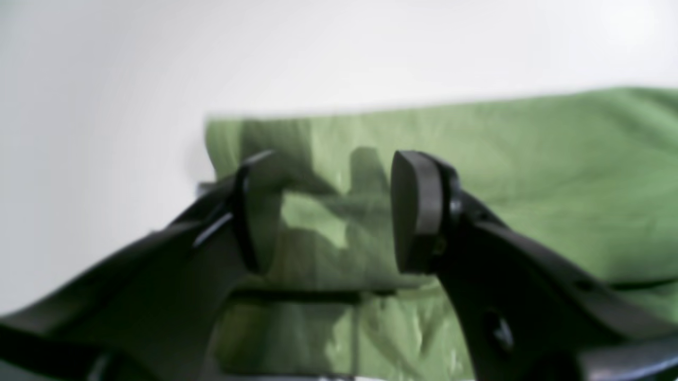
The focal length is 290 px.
For this image, determine the depth of pixel [440, 305]. Tell me briefly.
The distance from the camera to pixel [440, 305] is 18 centimeters.
For this image, determine the depth of pixel [155, 70]. Tell me briefly.
The distance from the camera to pixel [155, 70] is 20 centimeters.
For this image, determine the depth of pixel [106, 19]. Tell me briefly.
The distance from the camera to pixel [106, 19] is 20 centimeters.
For this image, determine the depth of pixel [242, 81]. Tell me briefly.
The distance from the camera to pixel [242, 81] is 19 centimeters.
For this image, determine the depth of pixel [170, 60]. Tell me briefly.
The distance from the camera to pixel [170, 60] is 20 centimeters.
